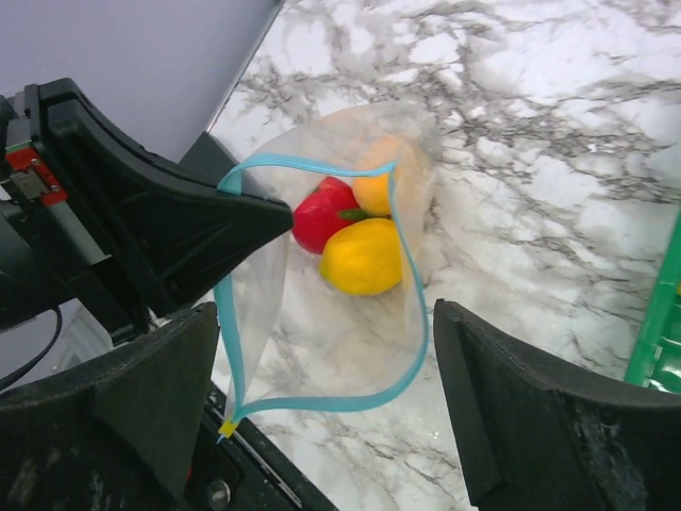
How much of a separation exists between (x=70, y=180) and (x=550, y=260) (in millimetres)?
345

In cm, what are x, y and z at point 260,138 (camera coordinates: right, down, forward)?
(-11.0, -15.7, 54.8)

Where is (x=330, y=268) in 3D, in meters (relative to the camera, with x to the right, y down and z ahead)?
(-0.011, 0.009, 0.356)

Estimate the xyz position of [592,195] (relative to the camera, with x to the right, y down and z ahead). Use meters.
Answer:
(0.211, -0.054, 0.352)

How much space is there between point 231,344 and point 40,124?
15.0 cm

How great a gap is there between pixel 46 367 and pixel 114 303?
612 millimetres

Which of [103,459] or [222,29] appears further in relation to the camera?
[222,29]

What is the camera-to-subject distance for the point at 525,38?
413 mm

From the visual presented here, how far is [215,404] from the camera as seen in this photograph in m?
0.480

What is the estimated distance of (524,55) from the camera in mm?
409

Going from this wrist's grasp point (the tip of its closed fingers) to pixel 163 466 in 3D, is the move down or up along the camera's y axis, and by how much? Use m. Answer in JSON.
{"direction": "down", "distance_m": 0.032}

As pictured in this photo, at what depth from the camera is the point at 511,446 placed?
0.083m

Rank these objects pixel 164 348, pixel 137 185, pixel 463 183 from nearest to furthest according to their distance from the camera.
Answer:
pixel 164 348, pixel 137 185, pixel 463 183

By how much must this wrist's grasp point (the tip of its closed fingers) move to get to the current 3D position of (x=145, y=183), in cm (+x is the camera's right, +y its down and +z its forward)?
(-7.2, -4.9, 1.4)

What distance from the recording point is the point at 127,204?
0.554ft

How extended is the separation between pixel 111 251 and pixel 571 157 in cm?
36.8

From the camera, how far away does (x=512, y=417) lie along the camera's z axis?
0.082 metres

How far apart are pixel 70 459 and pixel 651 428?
84 millimetres

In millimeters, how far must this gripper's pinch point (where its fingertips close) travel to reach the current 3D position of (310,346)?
302

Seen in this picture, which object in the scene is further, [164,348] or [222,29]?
[222,29]

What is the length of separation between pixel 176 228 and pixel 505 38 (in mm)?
397

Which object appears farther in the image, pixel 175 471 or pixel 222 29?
pixel 222 29

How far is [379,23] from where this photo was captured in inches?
19.84

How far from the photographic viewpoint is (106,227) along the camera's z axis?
0.156m

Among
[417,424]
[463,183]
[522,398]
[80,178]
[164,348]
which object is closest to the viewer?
[522,398]

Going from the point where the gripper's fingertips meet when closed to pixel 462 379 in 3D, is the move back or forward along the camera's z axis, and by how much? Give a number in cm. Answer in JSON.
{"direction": "back", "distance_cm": 3.3}

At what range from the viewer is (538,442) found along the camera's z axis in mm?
71
